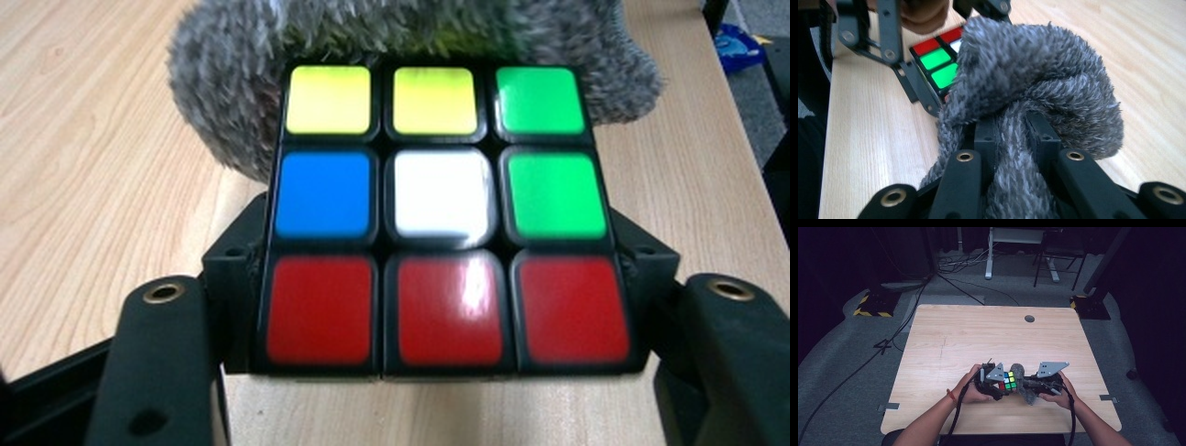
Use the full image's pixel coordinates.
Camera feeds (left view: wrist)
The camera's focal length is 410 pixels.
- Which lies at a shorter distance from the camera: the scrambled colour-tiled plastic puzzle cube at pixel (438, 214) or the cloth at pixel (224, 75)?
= scrambled colour-tiled plastic puzzle cube
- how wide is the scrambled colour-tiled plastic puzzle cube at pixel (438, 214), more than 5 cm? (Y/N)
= Y
